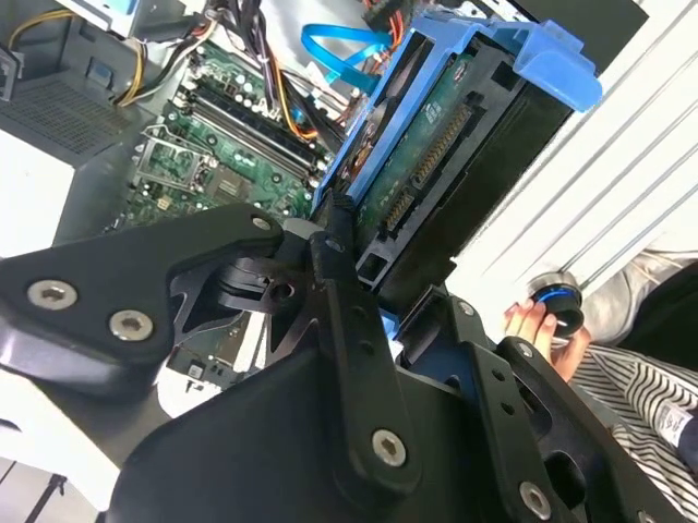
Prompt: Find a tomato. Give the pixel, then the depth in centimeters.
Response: This photo doesn't show any tomato.

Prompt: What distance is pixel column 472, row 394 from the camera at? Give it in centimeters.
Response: About 8.7 cm from the camera.

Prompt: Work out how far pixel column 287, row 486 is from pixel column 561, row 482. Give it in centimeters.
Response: I get 6.6 cm.

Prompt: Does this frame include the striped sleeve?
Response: Yep

